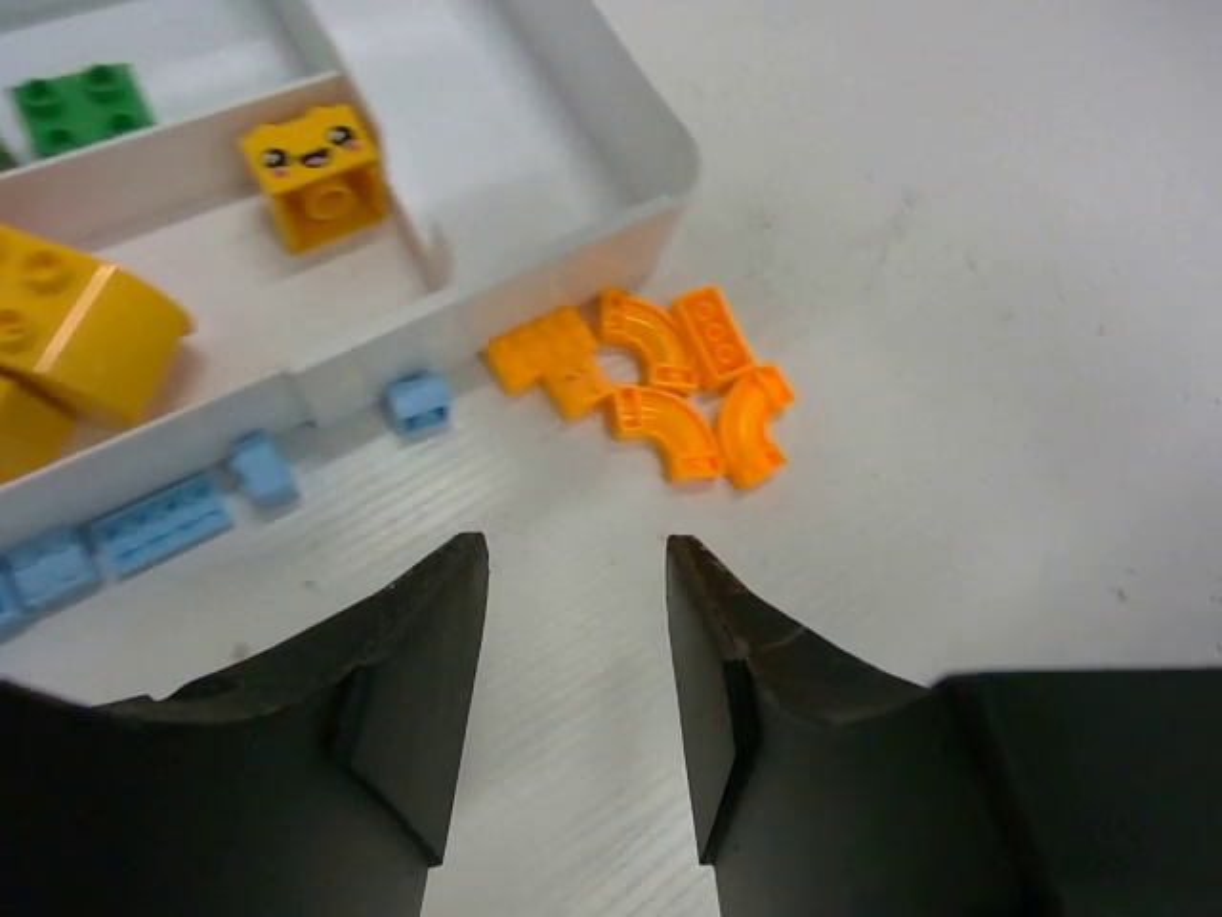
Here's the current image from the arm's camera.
Q1. In the photo, is the yellow block @ 316,163 further right or further left than the green brick @ 90,106?
A1. right

Q2. Does the yellow block @ 316,163 measure narrower than 20 millimetres? (yes/no)
A2. no

